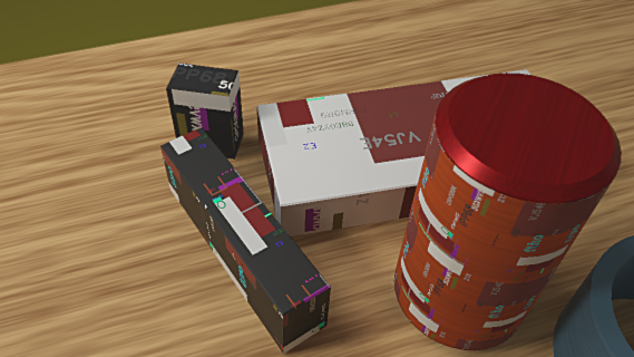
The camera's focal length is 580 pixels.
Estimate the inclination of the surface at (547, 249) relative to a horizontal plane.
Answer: 90°
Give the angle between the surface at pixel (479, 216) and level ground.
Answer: 90°
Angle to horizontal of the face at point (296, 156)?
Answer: 0°
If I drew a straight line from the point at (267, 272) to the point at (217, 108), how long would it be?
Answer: 11 centimeters
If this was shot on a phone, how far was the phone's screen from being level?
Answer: 41°
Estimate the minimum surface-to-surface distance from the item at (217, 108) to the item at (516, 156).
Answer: 12 centimeters
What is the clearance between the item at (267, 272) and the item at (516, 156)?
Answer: 4 centimeters
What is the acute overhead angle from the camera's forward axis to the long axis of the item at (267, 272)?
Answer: 38°
